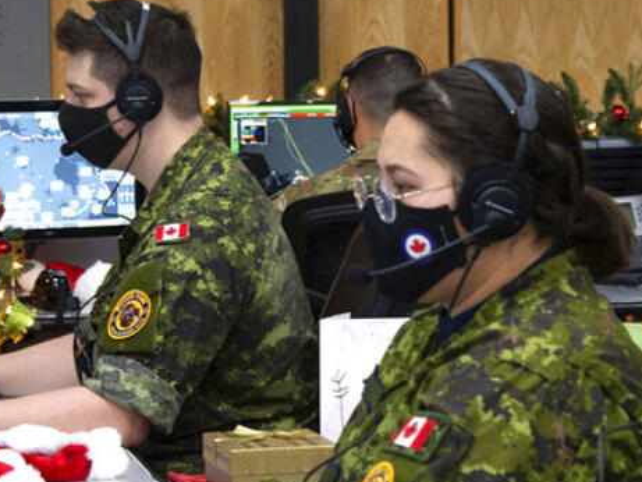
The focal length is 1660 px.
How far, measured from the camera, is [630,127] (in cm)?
545

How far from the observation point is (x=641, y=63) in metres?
7.39

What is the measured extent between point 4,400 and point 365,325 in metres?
0.72

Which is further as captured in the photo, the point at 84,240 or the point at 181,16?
the point at 84,240

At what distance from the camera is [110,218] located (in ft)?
16.0

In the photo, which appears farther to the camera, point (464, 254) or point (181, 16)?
point (181, 16)

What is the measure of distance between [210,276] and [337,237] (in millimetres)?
1179

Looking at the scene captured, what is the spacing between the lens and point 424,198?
6.36ft

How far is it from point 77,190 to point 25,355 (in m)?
1.69

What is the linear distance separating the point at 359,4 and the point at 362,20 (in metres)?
0.07

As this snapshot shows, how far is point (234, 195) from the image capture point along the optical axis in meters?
2.80

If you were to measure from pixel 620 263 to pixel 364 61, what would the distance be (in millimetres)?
2024

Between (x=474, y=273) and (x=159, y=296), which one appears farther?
(x=159, y=296)

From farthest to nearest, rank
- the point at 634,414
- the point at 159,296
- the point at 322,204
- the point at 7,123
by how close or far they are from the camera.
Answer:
the point at 7,123 → the point at 322,204 → the point at 159,296 → the point at 634,414

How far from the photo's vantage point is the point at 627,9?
296 inches

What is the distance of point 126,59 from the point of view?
301 centimetres

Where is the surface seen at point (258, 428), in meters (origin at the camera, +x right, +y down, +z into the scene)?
(-0.11, 0.32, 2.86)

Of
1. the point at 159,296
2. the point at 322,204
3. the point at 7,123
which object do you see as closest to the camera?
the point at 159,296

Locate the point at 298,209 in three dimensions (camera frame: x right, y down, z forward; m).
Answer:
(-0.05, -0.07, 3.87)

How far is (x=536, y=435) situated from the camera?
170cm

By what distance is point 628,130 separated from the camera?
5461 mm

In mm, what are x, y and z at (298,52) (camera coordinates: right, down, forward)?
(-95, -801, 7045)

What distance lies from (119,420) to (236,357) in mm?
270
